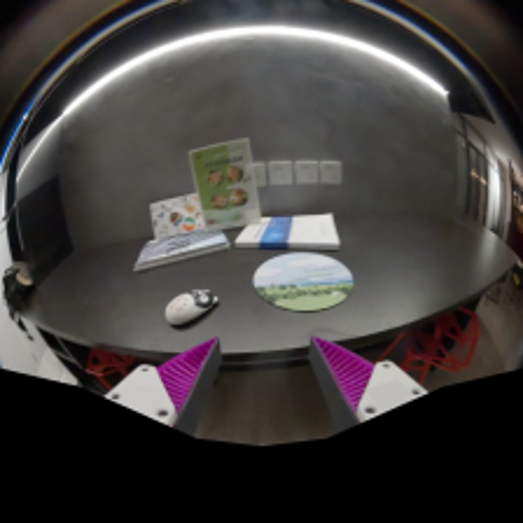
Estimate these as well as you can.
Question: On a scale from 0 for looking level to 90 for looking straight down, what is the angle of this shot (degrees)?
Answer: ~28°

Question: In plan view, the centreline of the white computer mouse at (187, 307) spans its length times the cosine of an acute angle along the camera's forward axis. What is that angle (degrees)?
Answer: ~49°

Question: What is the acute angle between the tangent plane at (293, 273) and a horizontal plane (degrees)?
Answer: ~1°

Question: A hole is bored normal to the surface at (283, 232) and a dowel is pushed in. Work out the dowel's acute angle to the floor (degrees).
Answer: ~89°

